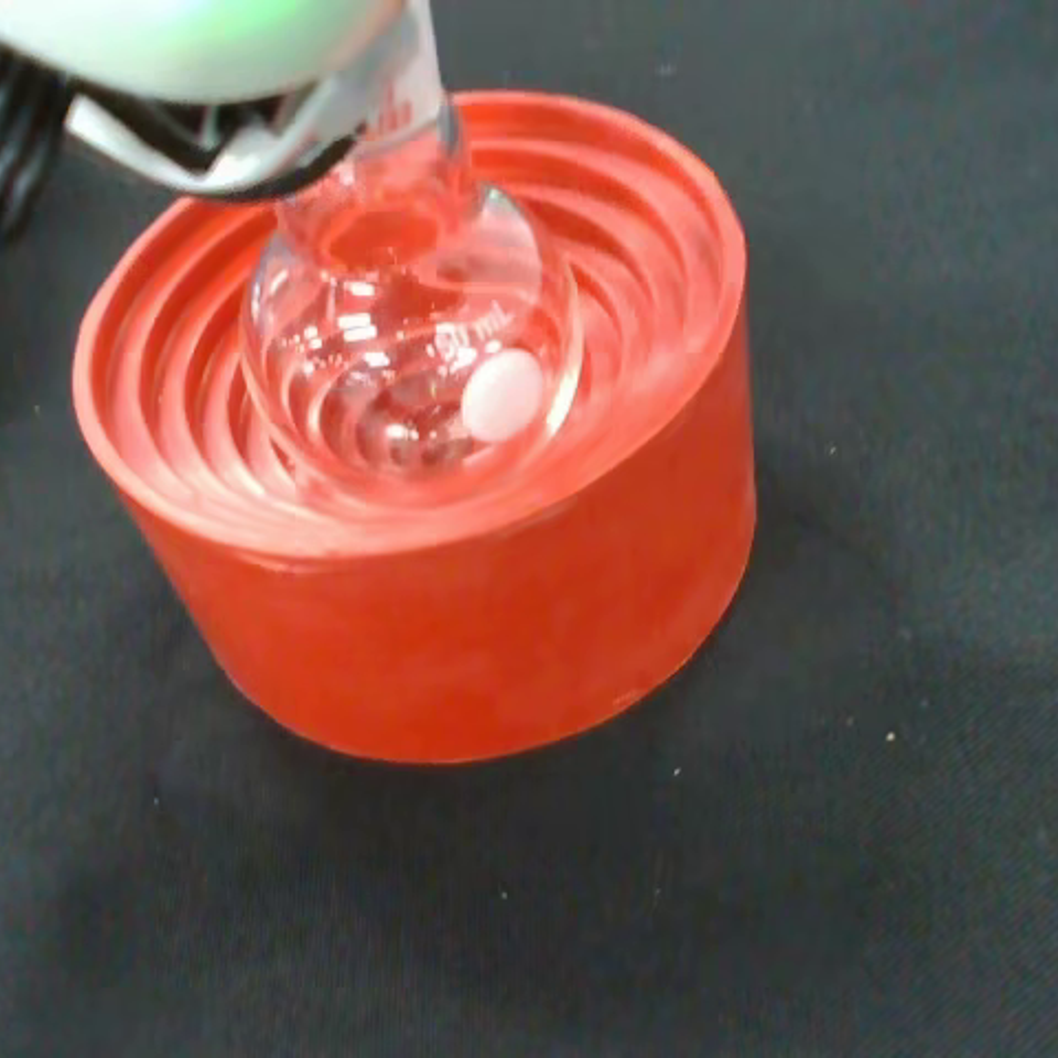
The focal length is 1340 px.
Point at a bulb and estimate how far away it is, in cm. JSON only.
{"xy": [415, 340], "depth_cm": 17.7}
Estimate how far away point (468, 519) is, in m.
0.16
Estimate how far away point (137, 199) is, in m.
0.30
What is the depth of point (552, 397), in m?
0.18
